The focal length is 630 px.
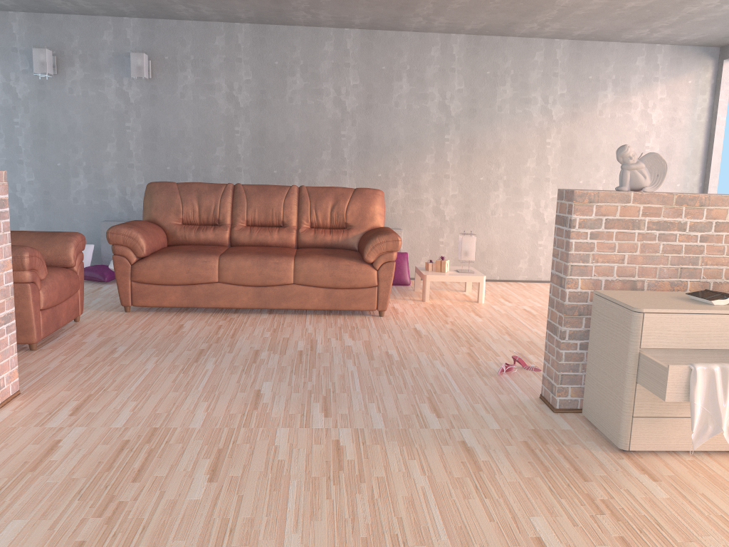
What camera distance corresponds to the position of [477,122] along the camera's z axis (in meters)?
6.39

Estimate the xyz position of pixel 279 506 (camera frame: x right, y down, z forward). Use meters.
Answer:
(-0.28, 0.78, 2.10)

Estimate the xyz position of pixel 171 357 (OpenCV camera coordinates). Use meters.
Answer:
(-1.12, 0.49, 3.67)

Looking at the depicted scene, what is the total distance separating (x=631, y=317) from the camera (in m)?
2.52

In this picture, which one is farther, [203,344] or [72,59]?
[72,59]

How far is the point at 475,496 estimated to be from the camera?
221cm

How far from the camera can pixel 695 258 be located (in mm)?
2946

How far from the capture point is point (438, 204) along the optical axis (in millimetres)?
6499

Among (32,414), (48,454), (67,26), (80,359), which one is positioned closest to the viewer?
(48,454)

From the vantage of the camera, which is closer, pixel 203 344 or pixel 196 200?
pixel 203 344

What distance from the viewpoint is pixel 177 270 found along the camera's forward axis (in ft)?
15.3

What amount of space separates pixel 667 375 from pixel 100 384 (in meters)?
2.61

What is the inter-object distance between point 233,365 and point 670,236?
2.36 metres

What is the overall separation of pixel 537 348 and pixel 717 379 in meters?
1.83

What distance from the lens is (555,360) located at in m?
3.03

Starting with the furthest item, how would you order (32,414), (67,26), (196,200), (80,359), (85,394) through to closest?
(67,26)
(196,200)
(80,359)
(85,394)
(32,414)

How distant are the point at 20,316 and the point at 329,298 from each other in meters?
2.07

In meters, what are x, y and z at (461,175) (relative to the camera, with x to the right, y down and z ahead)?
(1.00, -1.00, 6.46)

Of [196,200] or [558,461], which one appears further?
[196,200]

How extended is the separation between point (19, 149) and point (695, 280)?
597 cm

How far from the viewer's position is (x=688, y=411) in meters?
2.57

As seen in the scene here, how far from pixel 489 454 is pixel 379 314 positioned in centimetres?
241

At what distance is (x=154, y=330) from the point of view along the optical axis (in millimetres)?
4250
